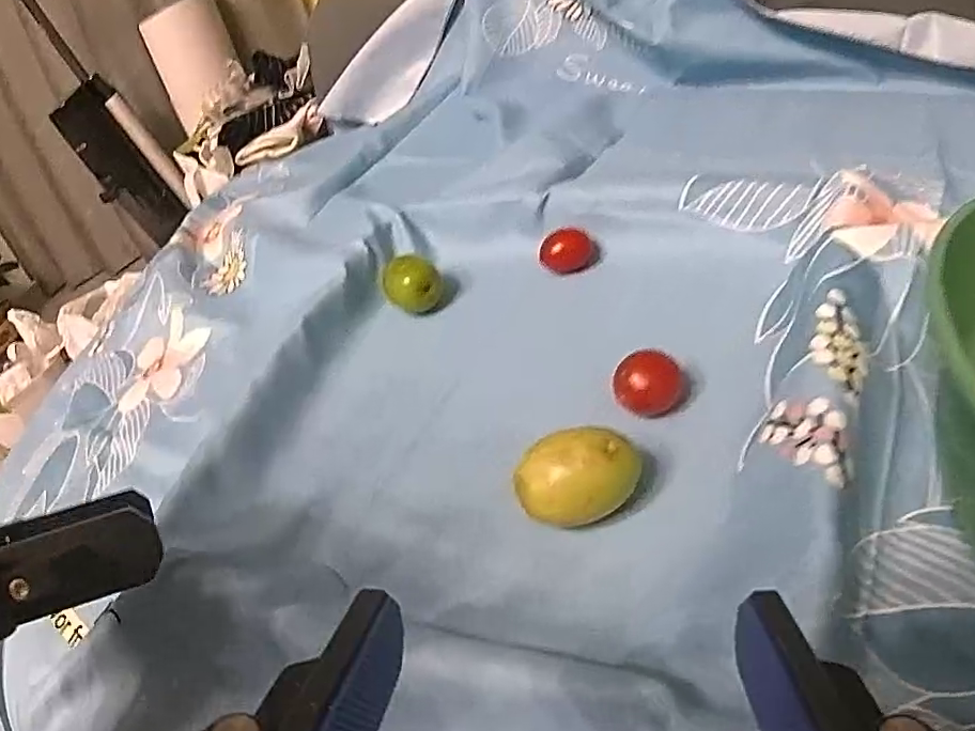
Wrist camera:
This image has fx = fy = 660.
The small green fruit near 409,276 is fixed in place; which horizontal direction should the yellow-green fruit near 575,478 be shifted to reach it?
Left

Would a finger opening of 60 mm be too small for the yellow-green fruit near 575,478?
No

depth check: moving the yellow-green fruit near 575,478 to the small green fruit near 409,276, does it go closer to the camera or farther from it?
Farther

